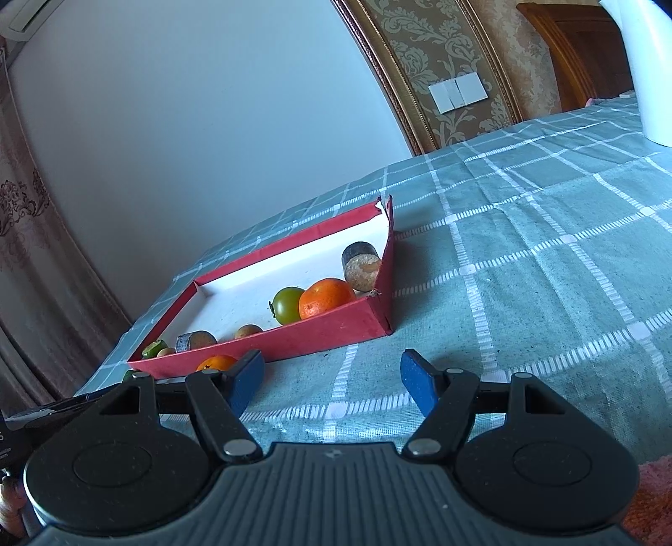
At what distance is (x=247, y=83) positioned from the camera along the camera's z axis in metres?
0.774

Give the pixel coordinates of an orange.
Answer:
(216, 362)

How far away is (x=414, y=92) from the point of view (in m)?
0.736

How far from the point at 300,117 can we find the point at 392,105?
26.9 cm

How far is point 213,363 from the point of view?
0.710 feet

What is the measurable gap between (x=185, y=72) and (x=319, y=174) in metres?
0.563

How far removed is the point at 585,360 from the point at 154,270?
3.958 ft

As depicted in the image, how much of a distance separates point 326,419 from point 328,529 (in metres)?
0.141

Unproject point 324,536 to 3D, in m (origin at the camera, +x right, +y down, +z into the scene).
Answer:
(-0.001, 0.038, 0.035)

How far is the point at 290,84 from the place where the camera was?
0.779 meters

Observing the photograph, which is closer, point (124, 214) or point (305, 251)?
point (305, 251)

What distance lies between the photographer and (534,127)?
0.455m

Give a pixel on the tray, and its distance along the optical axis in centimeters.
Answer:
(336,332), 21.2 centimeters

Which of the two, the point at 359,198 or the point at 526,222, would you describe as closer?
the point at 526,222

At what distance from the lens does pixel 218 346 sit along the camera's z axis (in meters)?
0.237

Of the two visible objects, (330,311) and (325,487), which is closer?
(325,487)

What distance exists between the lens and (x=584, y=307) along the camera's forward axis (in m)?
0.137

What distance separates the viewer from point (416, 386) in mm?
113

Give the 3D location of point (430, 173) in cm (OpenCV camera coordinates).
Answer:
(16.0, -17.6, 47.6)
